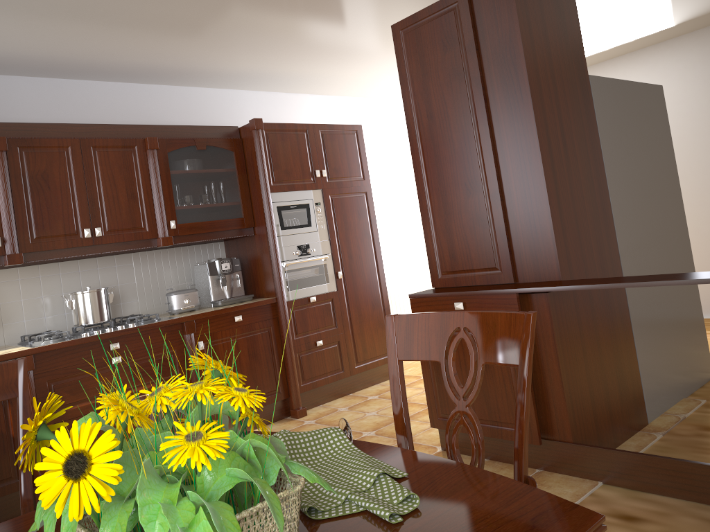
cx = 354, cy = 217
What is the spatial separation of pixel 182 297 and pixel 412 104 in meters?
1.97

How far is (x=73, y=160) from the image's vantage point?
353 cm

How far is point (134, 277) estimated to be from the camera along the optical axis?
4.14 metres

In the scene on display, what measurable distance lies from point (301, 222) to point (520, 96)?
6.91ft

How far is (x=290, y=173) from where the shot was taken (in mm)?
4391

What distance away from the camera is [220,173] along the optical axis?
13.6 feet

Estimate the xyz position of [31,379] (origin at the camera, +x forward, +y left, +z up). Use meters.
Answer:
(3.11, 1.64, -0.83)

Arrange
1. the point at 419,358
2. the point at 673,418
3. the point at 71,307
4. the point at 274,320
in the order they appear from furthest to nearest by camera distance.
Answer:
1. the point at 274,320
2. the point at 71,307
3. the point at 673,418
4. the point at 419,358

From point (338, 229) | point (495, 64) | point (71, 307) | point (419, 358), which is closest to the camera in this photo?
point (419, 358)

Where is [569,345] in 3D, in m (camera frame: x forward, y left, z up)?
(2.62, -0.92, -0.55)

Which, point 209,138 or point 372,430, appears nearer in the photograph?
point 372,430

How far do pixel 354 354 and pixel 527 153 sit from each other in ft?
7.83

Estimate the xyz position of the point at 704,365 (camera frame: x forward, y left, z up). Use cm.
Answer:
(354, -202, -86)

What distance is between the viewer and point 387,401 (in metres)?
4.15

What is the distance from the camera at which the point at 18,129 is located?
3377mm

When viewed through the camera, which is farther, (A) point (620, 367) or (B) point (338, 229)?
(B) point (338, 229)

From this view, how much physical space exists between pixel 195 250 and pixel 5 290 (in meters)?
1.25

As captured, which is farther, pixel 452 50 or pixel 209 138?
pixel 209 138

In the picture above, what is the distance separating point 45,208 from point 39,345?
29.5 inches

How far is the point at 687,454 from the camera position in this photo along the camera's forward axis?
2.61 m

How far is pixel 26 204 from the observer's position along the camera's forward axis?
3340mm

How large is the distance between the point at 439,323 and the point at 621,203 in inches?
91.4

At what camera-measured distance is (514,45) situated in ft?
8.94
